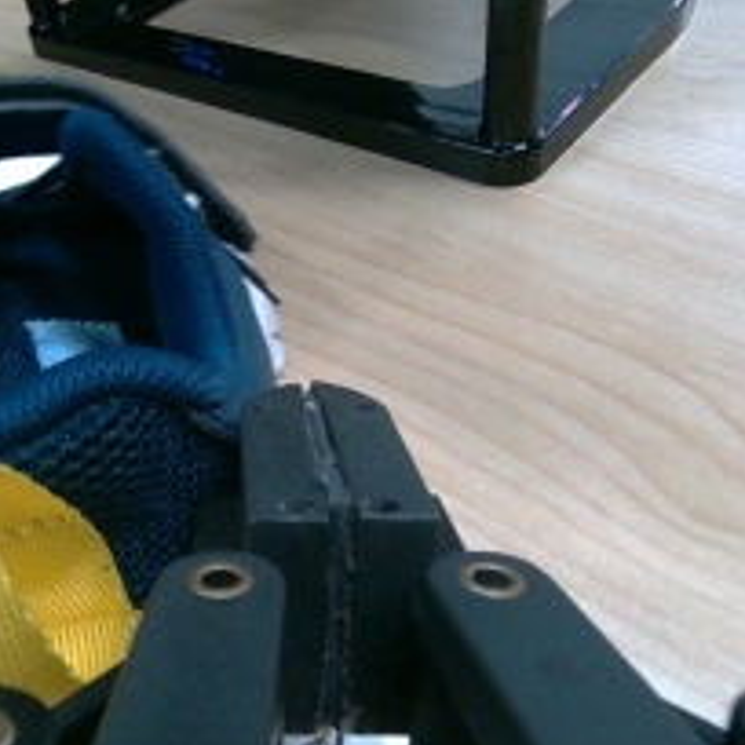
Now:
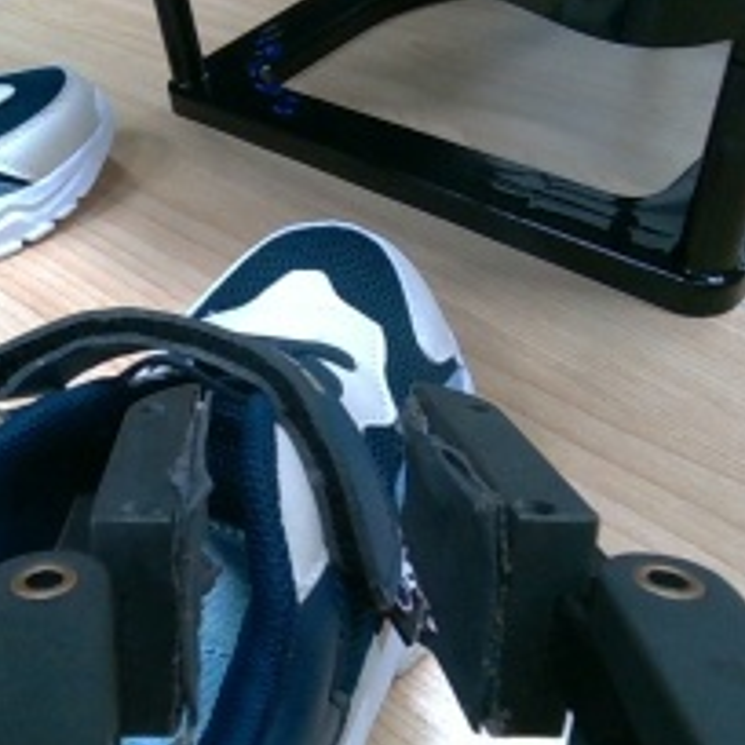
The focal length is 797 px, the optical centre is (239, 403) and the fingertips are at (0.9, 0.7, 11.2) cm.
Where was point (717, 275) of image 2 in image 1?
[519, 143]
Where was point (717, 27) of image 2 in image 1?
out of view
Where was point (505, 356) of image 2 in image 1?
[329, 234]
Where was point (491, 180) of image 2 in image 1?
[318, 82]
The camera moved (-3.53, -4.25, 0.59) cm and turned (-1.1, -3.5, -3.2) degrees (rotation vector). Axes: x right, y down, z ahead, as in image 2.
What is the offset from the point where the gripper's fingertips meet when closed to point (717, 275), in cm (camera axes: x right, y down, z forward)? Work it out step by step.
Same point in image 1: (519, 143)
Lens distortion: small
Without the rotation = (519, 143) rotated by (1.1, 3.5, 3.2) degrees = (592, 137)
Disparity in y = 137 − 275 = -138 px
Pixels from centre = 137 − 403 = -266 px
Depth = (focal length × move down − pixels from centre × move ahead) ÷ disparity = (797 × (-4.25) − (-266) × 0.59) ÷ (-138) = (-3387.25 − (-156.94)) ÷ (-138) = -3230.31 ÷ (-138) = 23.4 cm
Right of the camera ≈ 14.2 cm
Down from the camera ≈ -3.8 cm
From the fingertips = (right, down, depth) − fingertips = (14.2, -3.8, 23.4) − (0.9, 0.7, 11.2) = (13.3, -4.5, 12.2) cm
Between the fingers? no
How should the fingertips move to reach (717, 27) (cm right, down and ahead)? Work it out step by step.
Same point in image 1: out of view, so can't triangulate
Depth by eye ≈ 18.2 cm
Right of the camera ≈ 11.1 cm
Down from the camera ≈ -8.7 cm
From the fingertips = (right, down, depth) − fingertips = (11.1, -8.7, 18.2) − (0.9, 0.7, 11.2) = (10.2, -9.4, 7.0) cm
Between the fingers? no
